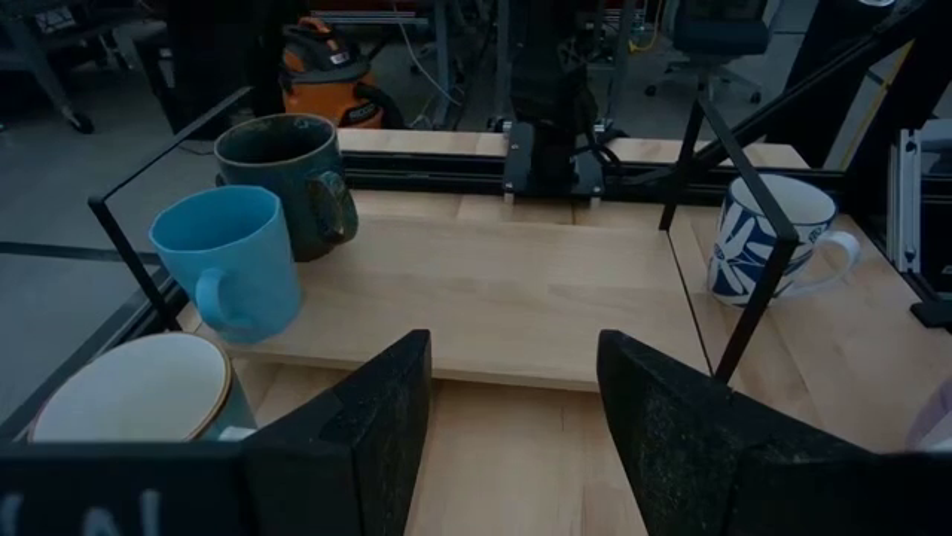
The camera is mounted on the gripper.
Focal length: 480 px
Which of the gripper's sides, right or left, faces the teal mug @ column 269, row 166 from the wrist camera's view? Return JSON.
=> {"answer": "left"}
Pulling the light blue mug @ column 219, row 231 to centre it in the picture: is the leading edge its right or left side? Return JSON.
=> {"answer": "right"}
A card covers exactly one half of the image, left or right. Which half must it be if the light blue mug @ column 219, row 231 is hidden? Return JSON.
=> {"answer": "left"}
